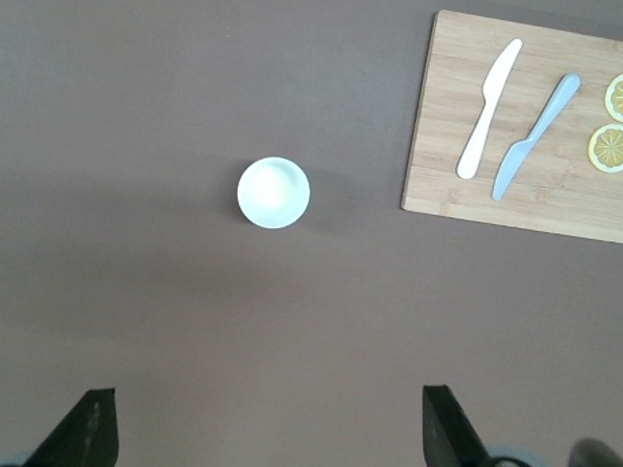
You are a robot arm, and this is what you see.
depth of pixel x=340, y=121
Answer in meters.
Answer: It's about 0.618 m away.
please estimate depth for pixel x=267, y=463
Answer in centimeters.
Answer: The camera is 69.6 cm from pixel x=267, y=463.
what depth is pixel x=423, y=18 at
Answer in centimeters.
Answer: Maybe 59.9 cm.
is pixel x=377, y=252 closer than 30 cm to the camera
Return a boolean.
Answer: false
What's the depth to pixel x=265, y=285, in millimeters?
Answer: Somewhere near 651 mm.
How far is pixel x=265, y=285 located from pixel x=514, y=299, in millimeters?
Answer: 318 mm
